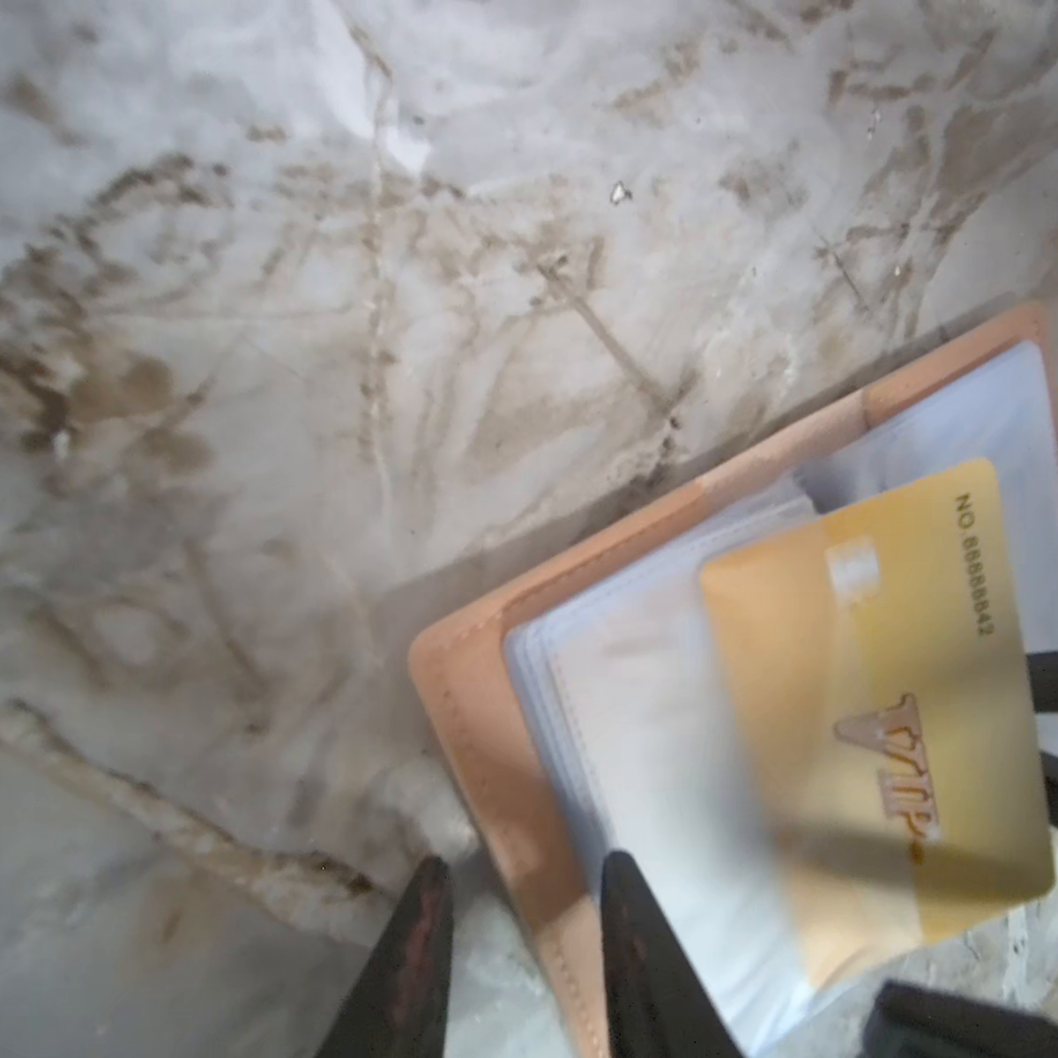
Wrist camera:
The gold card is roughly 5.0 cm across.
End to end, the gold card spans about 8.0 cm.
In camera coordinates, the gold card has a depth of 10.2 cm.
